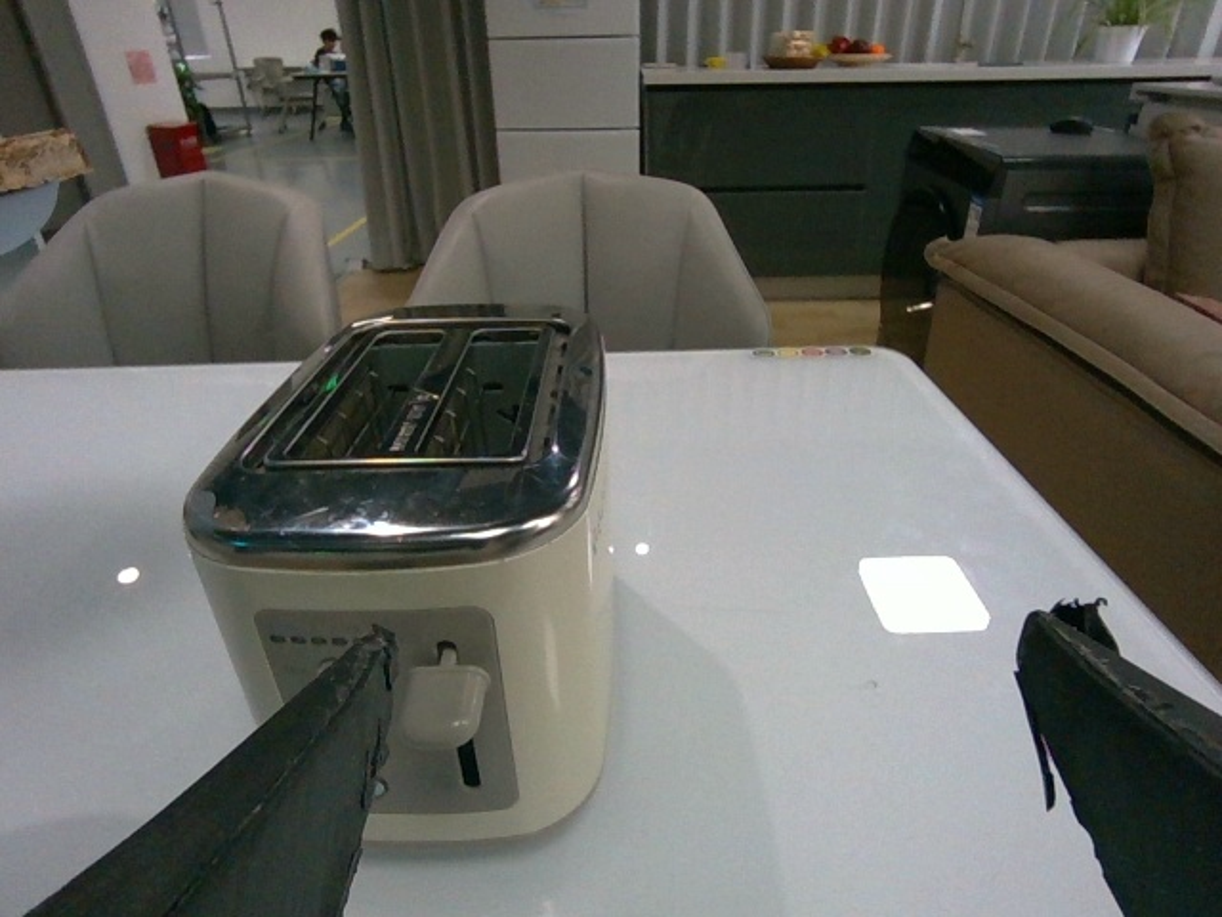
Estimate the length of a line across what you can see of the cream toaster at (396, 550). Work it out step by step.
Actual size: about 27.4 cm
Opposite edges: (390, 312), (405, 841)
Size in the image = sqrt((405 - 390)^2 + (841 - 312)^2) = 529 px
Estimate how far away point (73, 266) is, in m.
1.021
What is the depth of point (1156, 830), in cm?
7.7
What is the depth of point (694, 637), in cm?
48.2
